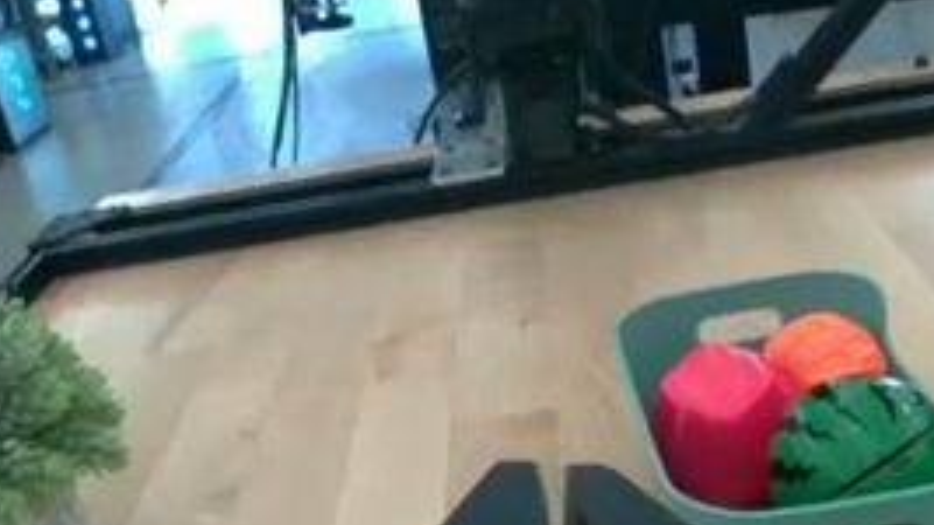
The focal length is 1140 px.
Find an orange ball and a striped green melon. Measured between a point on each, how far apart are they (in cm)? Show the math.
Orange ball: pixel (823, 348), depth ≈ 42.5 cm
Striped green melon: pixel (862, 439), depth ≈ 36.0 cm
Gap in the image plane ≈ 2.9 cm
Depth gap = 42.5 - 36.0 = 6.5 cm
Straight-line distance = √(gap in the image plane² + depth gap²) = √(2.9² + 6.5²) = 7.1 cm
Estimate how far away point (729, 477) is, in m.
0.401
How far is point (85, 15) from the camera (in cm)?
470.4
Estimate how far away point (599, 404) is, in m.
0.514
